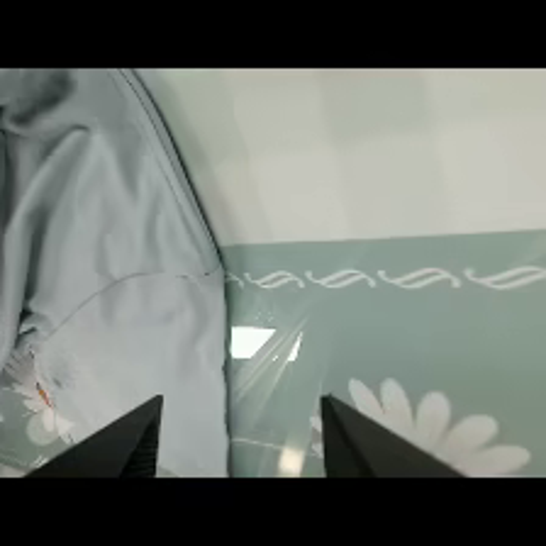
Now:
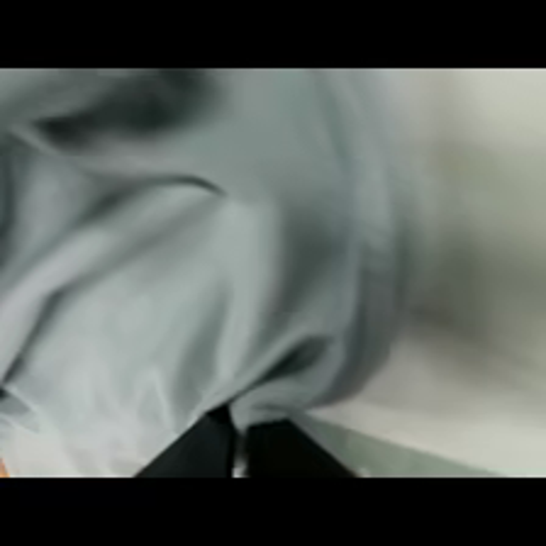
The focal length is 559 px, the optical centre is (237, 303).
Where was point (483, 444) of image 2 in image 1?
[240, 220]
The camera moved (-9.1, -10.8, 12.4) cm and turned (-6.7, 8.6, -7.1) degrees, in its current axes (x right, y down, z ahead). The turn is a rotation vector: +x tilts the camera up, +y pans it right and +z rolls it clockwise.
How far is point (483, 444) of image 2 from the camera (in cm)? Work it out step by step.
Match in image 1: (240, 220)
Lens distortion: small
With the camera's turn undone = (240, 220) rotated by (6.7, -8.6, 7.1) degrees = (169, 146)
Shift in x = 169 - 483 = -314 px
Pixels from centre = 169 - 237 = -68 px
Depth = (focal length * move right - pixels from centre * move ahead) / shift = (559 * (-9.1) - (-68) * 12.4) / (-314) = (-5086.9 - (-843.2)) / (-314) = -4243.7 / (-314) = 13.5 cm
